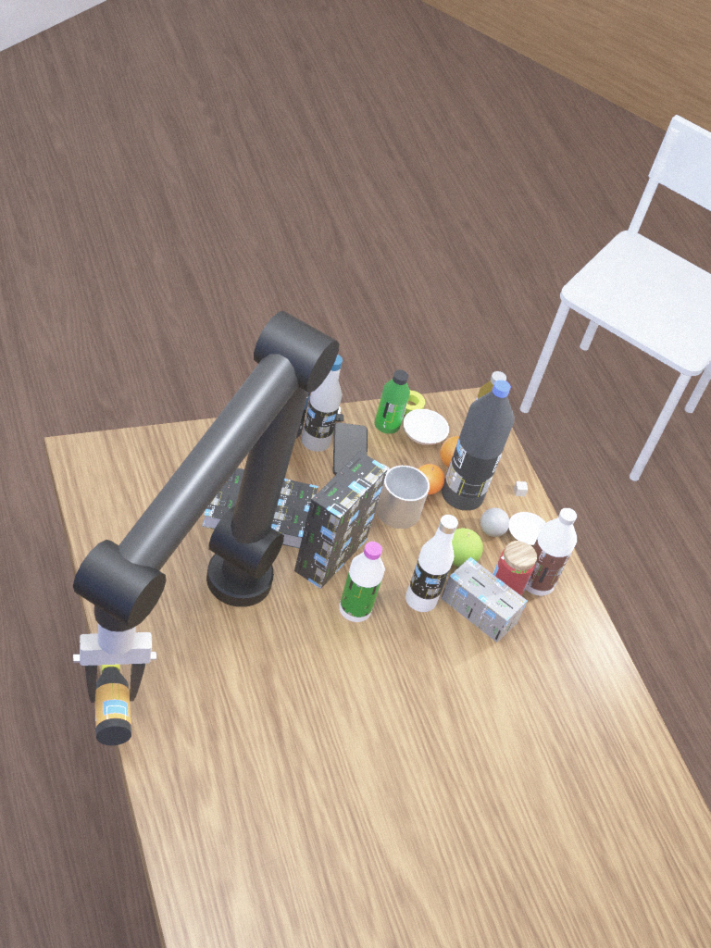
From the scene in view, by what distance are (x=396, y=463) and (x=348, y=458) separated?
0.101m

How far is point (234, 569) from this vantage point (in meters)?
2.399

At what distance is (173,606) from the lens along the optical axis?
2415mm

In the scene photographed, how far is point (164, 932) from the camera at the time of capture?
202.9cm

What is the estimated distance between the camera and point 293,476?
2.667 metres

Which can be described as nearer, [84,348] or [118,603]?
[118,603]

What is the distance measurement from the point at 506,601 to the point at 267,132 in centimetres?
271.7

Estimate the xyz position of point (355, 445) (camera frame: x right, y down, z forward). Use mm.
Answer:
(-1, -57, 2739)

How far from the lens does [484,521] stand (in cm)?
262.6

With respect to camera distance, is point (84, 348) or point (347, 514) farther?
point (84, 348)

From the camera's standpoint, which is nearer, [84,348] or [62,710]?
[62,710]

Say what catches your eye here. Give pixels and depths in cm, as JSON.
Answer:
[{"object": "bottle", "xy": [392, 404], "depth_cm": 272.4}, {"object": "box", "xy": [340, 518], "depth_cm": 234.7}]

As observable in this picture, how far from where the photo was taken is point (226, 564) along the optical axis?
2.408 meters

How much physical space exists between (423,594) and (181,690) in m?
0.473

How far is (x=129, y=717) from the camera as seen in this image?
84.45 inches

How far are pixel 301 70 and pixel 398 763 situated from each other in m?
3.367

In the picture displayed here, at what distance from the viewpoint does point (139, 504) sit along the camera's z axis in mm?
2553

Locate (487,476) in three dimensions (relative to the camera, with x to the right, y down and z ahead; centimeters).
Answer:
(25.5, 0.4, 261.9)
